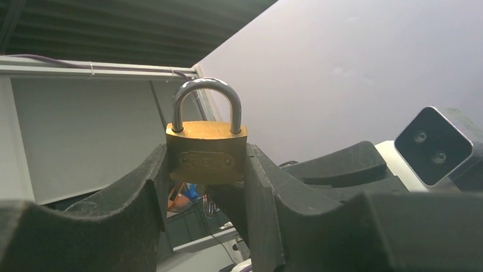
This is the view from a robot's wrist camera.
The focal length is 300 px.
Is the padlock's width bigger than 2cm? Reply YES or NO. YES
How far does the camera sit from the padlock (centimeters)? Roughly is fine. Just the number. 13
